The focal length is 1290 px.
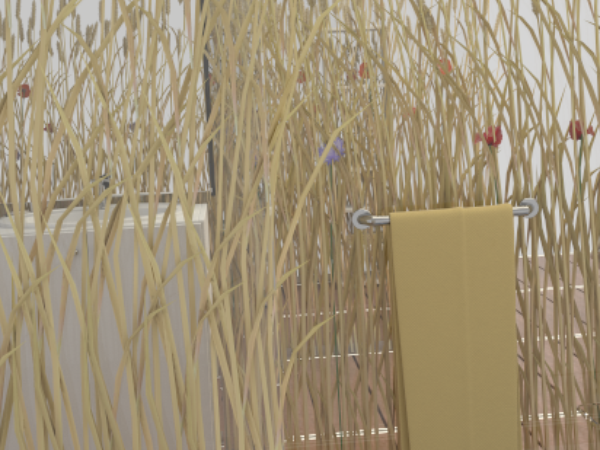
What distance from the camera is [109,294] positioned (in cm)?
173

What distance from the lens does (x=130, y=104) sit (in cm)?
171

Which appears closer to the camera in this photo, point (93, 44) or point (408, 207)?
point (93, 44)

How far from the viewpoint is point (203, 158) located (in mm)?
1720

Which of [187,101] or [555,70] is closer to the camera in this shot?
[187,101]

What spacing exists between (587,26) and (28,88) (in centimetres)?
167

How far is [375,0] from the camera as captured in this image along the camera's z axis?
2.95 meters

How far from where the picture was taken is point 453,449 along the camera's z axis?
298 centimetres

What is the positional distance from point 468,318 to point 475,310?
0.08ft

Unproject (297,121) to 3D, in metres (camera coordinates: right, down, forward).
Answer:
(-0.01, -0.24, 2.97)

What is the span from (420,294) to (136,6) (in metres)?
1.41

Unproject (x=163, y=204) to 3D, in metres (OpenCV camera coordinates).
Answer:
(-0.18, -0.03, 1.72)

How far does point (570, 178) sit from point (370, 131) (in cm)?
49

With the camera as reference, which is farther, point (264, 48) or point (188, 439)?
point (264, 48)

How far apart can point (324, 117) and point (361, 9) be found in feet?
0.87

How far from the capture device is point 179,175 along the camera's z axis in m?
1.72

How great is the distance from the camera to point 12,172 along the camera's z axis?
1.71 meters

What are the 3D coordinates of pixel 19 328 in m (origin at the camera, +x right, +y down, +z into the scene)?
(-0.36, 0.13, 1.73)

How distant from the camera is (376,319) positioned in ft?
9.93

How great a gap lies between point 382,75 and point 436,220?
0.36 metres

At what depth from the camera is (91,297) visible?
1.73 meters
